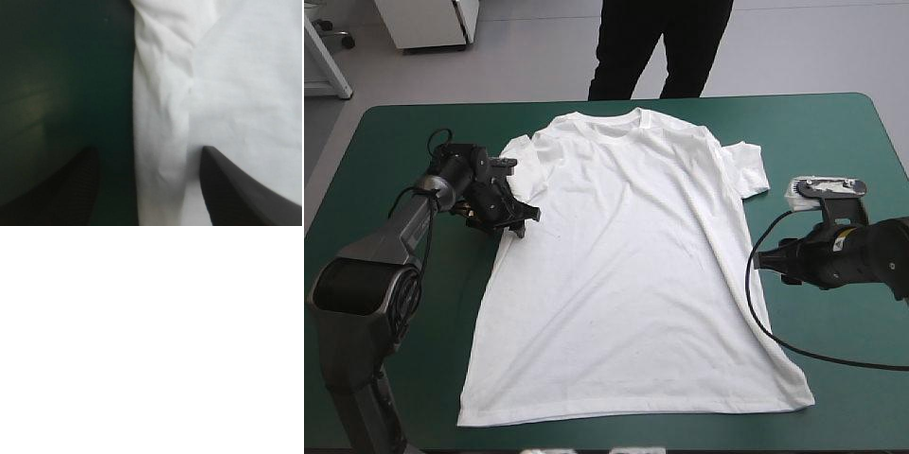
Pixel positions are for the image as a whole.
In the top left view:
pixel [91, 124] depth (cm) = 11.9
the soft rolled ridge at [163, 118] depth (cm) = 11.0
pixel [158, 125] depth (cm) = 11.1
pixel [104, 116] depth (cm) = 11.8
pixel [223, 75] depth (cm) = 11.7
